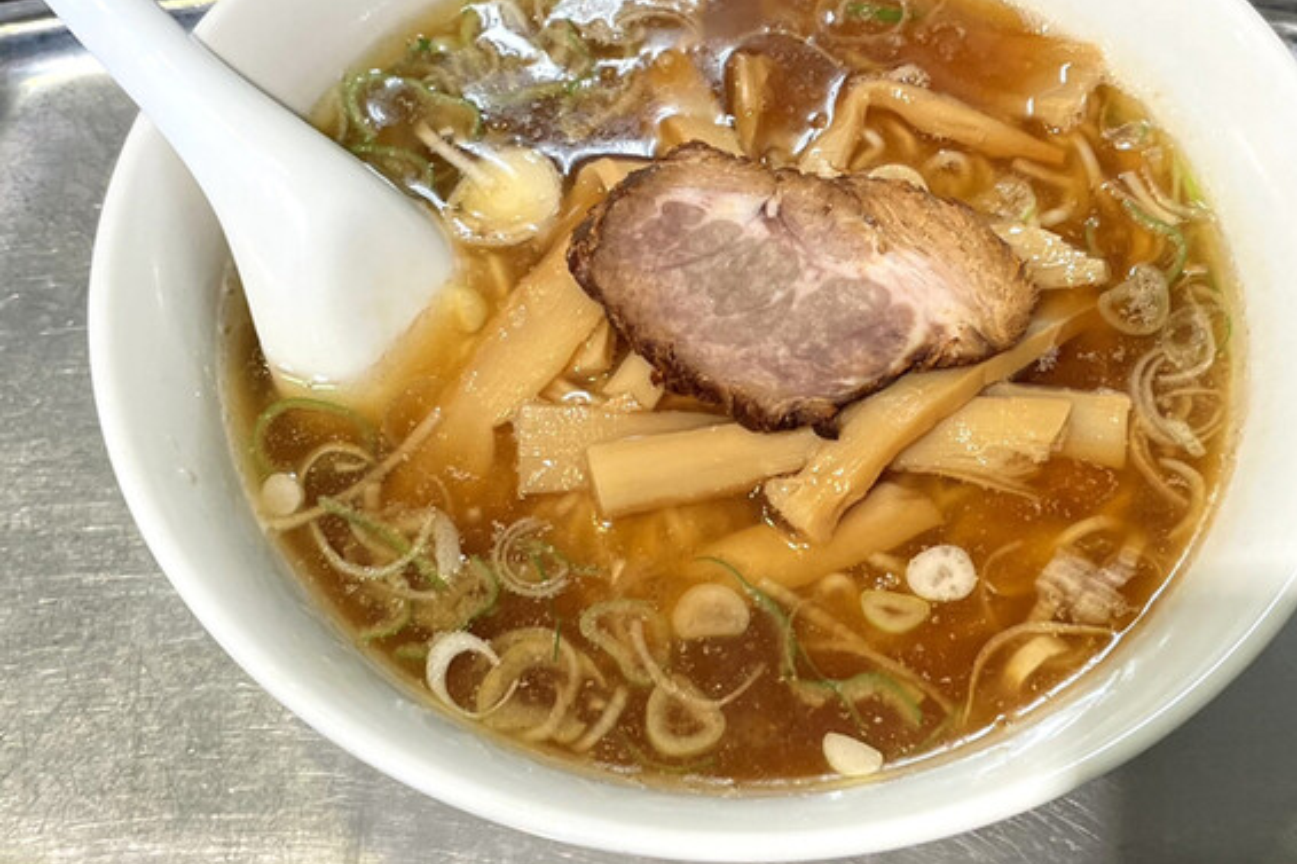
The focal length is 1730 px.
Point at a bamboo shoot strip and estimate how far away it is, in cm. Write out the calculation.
Location: (906, 422)
Opposite edges: (780, 512), (1091, 296)
Apparent span = sqrt((1091 - 780)**2 + (512 - 296)**2) = 379 px
Actual span ~ 6.2 cm
Depth = focal length * actual span / apparent span = 1730 * 6.2 / 379 = 28.3 cm
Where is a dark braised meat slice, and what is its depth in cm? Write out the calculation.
Location: (794, 285)
Opposite edges: (569, 257), (1032, 308)
Apparent span = sqrt((1032 - 569)**2 + (308 - 257)**2) = 466 px
Actual span ~ 7.8 cm
Depth = focal length * actual span / apparent span = 1730 * 7.8 / 466 = 29.0 cm
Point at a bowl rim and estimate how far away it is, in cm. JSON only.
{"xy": [722, 837], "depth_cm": 24.9}
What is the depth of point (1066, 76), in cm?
33.9
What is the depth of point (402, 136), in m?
0.332
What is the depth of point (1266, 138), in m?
0.307
